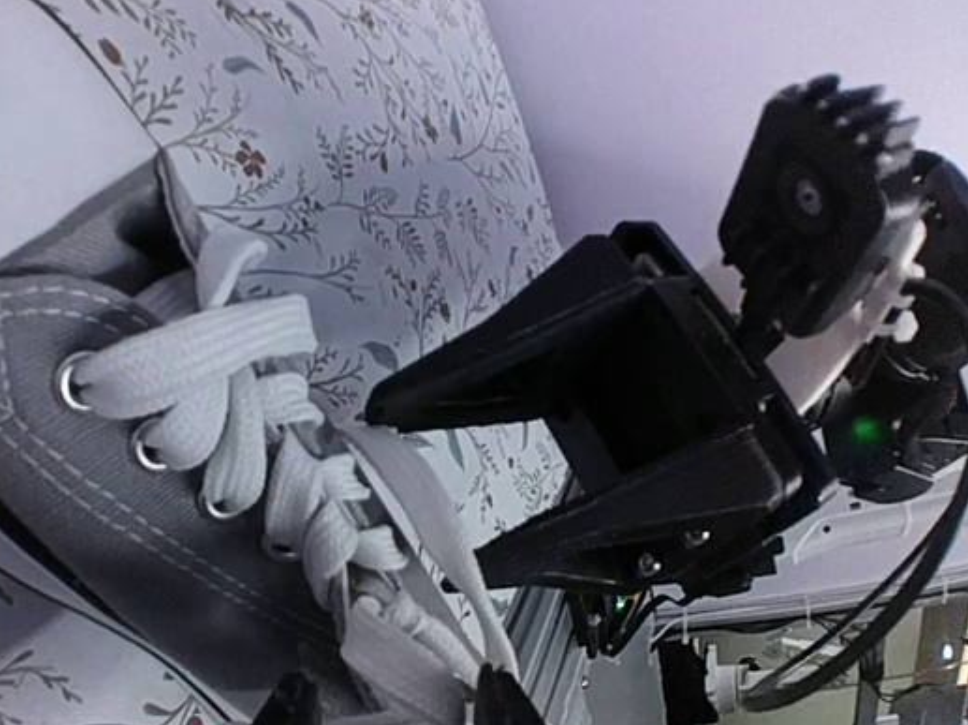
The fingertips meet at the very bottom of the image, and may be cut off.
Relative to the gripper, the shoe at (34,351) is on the left.
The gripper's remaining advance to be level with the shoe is 0.011 metres.
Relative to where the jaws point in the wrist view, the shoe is 0.056 metres up.
